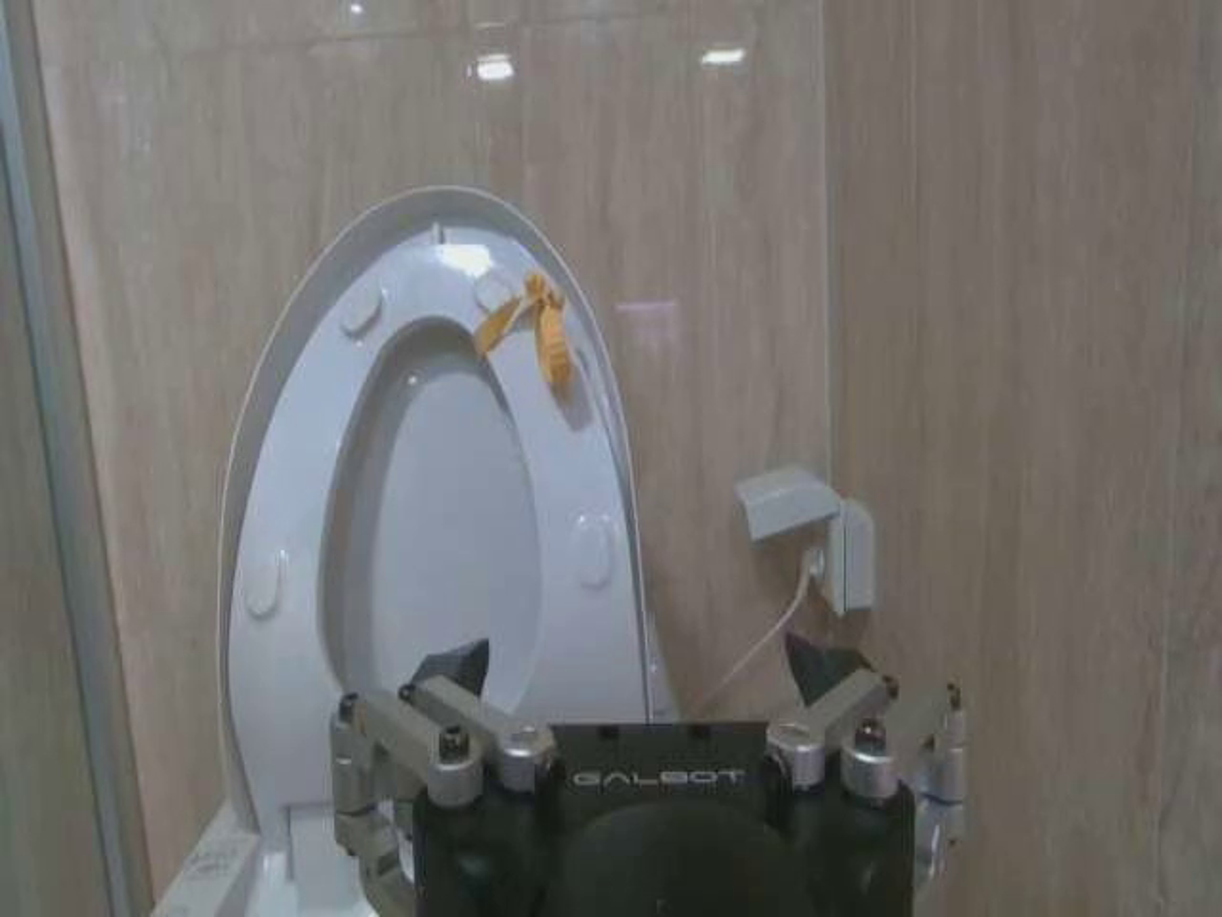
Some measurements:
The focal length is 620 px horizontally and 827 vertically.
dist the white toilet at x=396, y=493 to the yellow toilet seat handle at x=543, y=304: 21 cm
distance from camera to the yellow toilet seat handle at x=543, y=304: 57 cm
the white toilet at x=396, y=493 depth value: 62 cm
